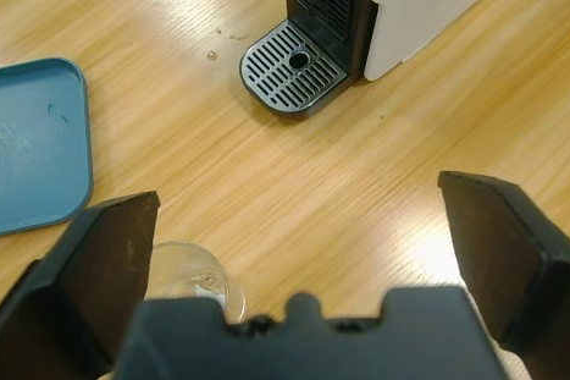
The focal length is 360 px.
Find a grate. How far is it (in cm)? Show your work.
Location: (287, 72)
Opposite edges: (261, 101), (314, 44)
Size in pixels = √((314 - 261)² + (101 - 44)²) = 78 px
Actual size ≈ 7.5 cm
Distance from the camera = focal length × actual size / size in pixels = 360 × 7.5 / 78 = 34.6 cm
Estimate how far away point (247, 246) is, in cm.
31.5
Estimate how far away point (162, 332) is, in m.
0.054
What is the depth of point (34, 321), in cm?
7.0
